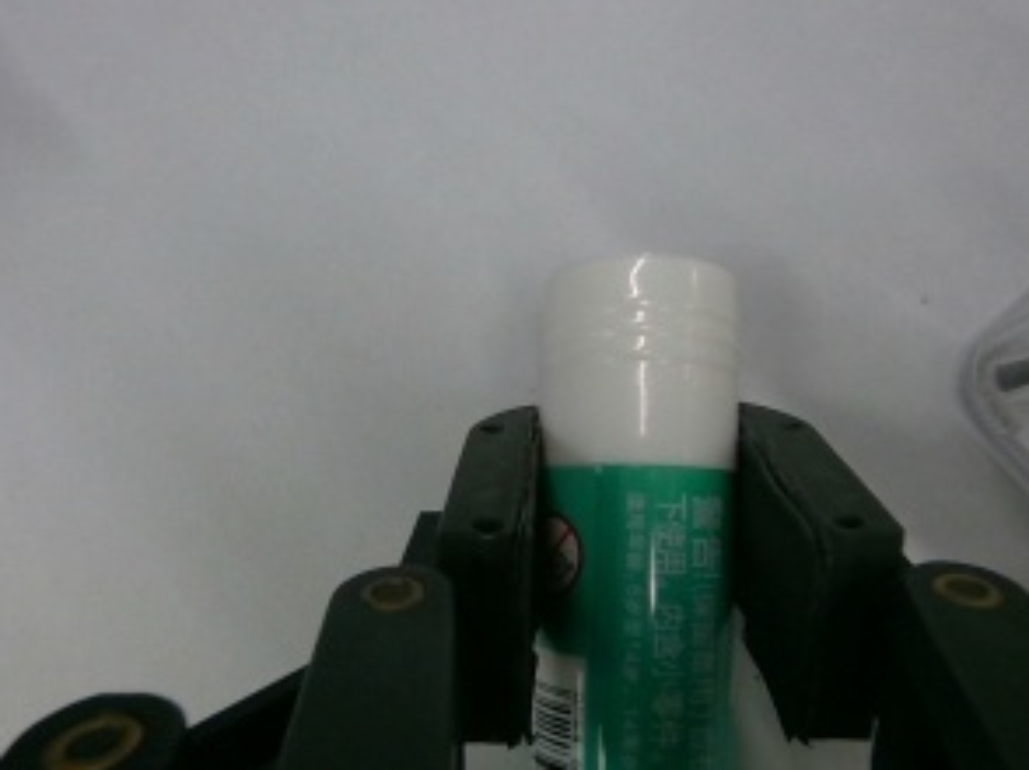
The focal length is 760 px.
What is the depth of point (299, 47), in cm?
12.6
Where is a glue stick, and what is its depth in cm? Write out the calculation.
Pixel: (635, 747)
Endpoints: (547, 544), (725, 549)
Apparent size = √((725 - 547)² + (549 - 544)²) = 178 px
True size ≈ 1.9 cm
Distance from the camera = focal length · true size / apparent size = 760 · 1.9 / 178 = 8.1 cm
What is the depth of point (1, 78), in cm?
13.0
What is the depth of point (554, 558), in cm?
8.4
